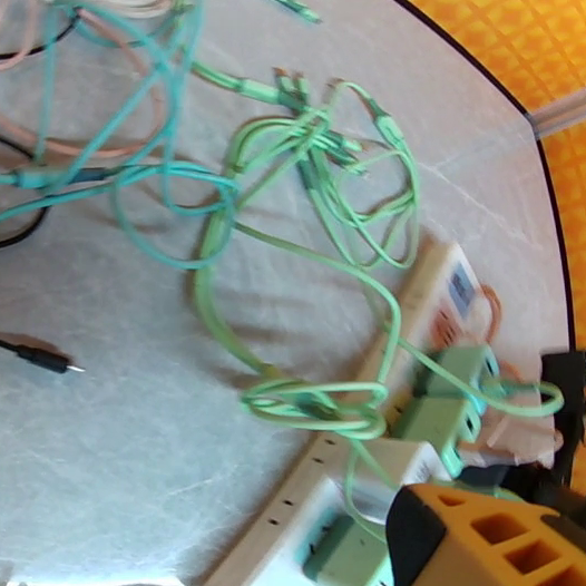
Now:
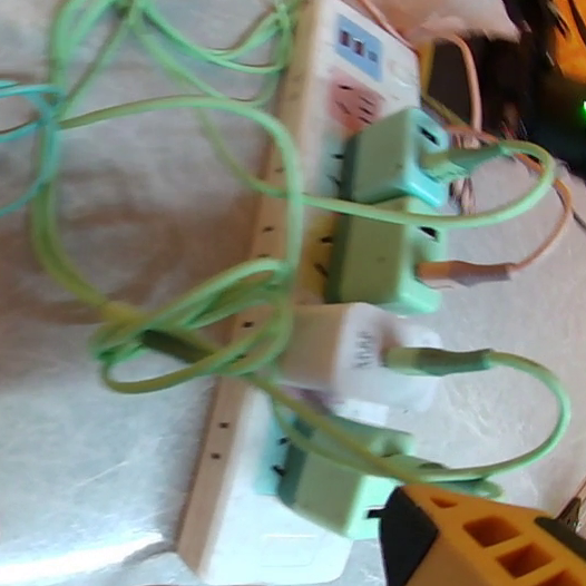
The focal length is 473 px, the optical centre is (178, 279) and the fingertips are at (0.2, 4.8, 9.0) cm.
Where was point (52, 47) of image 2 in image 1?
[238, 153]
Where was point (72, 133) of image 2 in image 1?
[236, 234]
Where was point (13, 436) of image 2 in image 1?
[128, 443]
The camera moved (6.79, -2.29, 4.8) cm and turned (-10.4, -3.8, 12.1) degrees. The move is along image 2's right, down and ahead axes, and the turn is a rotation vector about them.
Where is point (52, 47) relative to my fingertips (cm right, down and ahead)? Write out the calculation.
In image 1: (238, 153)
Lens distortion: too large to triangulate
Depth by eye: about 19.2 cm
Right of the camera: about -5.8 cm
Down from the camera: about -10.7 cm
Offset = (right, down, depth) - fingertips = (-5.8, -10.7, 19.2) - (0.2, 4.8, 9.0) = (-6.0, -15.5, 10.2) cm
Is that point where the fingertips would close? no
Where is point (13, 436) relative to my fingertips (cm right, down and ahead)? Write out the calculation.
In image 1: (128, 443)
Lens distortion: too large to triangulate
Depth by eye: about 16.9 cm
Right of the camera: about -6.5 cm
Down from the camera: about 6.2 cm
Offset = (right, down, depth) - fingertips = (-6.5, 6.2, 16.9) - (0.2, 4.8, 9.0) = (-6.7, 1.4, 7.9) cm
Is that point where the fingertips would close? no
